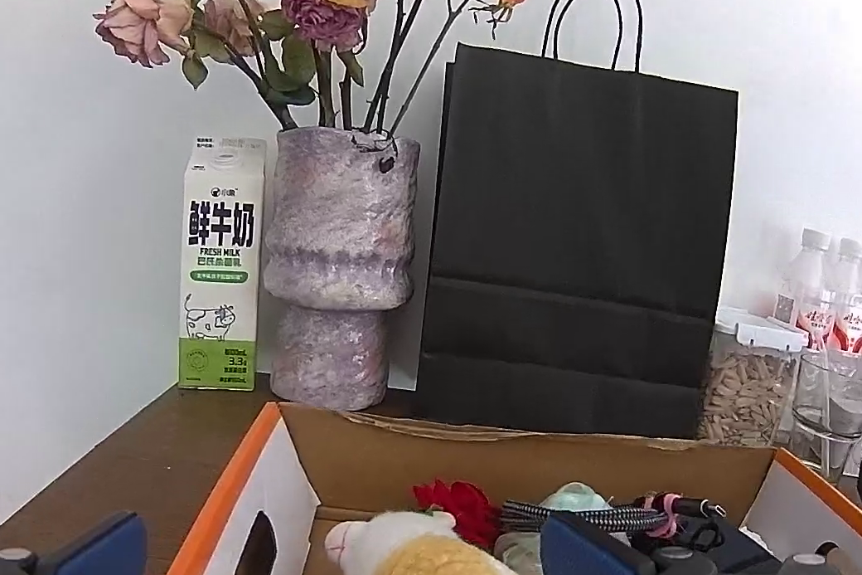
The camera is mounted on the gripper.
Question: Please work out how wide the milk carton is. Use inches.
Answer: 2.8 inches.

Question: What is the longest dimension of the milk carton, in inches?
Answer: 9.3 inches.

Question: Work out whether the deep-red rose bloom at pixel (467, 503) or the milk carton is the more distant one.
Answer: The milk carton.

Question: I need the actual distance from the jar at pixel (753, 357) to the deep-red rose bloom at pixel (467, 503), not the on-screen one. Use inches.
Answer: 14.2 inches.

